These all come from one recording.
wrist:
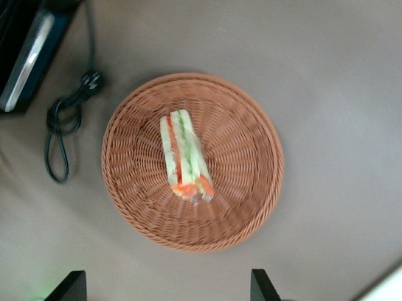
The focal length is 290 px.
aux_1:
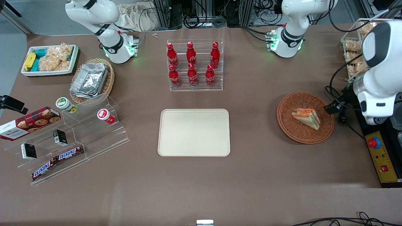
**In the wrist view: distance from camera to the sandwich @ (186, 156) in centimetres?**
40.0 cm

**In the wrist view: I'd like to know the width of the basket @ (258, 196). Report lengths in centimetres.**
29.3 cm

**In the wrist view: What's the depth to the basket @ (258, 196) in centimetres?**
47.1 cm

